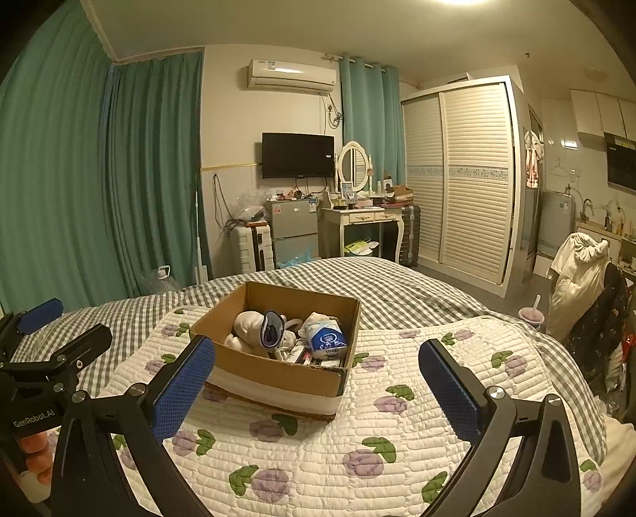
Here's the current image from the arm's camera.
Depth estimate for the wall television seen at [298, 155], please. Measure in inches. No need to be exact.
Roughly 83 inches from the viewpoint.
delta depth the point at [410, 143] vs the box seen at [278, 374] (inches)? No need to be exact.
by 87 inches
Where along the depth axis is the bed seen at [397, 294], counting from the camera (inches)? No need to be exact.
I'd say 23 inches.
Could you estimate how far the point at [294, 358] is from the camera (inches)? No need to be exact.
13 inches, roughly.
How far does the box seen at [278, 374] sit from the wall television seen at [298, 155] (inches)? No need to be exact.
Looks like 86 inches.
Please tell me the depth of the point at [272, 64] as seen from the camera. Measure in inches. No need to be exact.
Its depth is about 64 inches.
